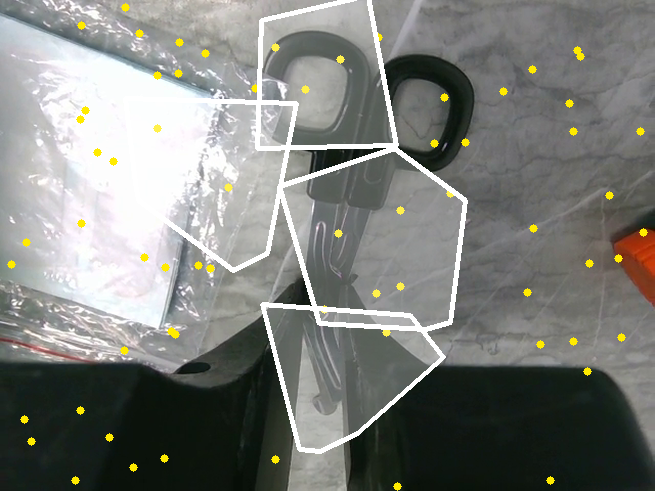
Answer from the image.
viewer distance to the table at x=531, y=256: 6 inches
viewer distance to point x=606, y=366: 7 inches
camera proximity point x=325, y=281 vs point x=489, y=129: Point x=489, y=129
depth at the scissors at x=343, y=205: 5 inches
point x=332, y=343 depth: 6 inches
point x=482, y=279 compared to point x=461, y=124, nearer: Point x=461, y=124
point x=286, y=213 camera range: 5 inches
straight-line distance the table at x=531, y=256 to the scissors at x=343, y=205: 3 inches
